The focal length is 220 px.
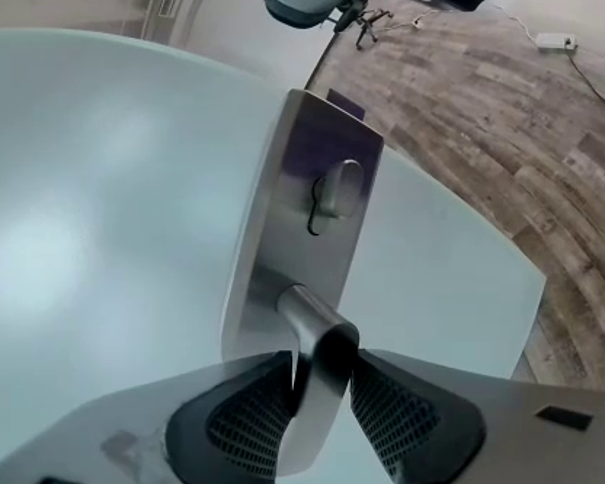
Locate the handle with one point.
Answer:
[317,368]

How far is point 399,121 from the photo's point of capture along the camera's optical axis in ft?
5.036

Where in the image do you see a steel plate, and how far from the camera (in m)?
[304,210], 0.122 m

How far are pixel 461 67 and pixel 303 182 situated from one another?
5.865ft

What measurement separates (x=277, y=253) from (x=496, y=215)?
3.581 feet

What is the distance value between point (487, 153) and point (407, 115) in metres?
0.819

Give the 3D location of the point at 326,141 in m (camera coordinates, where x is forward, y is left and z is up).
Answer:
(0.119, -0.013, 0.058)

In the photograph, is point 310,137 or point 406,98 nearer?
point 310,137

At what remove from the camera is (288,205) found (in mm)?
119

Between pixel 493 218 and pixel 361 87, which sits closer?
pixel 493 218

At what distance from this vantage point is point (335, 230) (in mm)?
129

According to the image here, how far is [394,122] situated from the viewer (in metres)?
1.583

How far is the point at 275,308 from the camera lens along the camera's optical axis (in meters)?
0.125

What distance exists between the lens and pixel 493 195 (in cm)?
79.7

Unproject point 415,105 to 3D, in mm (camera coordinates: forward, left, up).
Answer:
(1396, -841, 1046)

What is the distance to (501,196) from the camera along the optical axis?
2.496 feet

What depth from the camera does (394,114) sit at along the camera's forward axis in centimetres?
160.8

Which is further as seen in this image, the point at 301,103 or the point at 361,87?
the point at 361,87
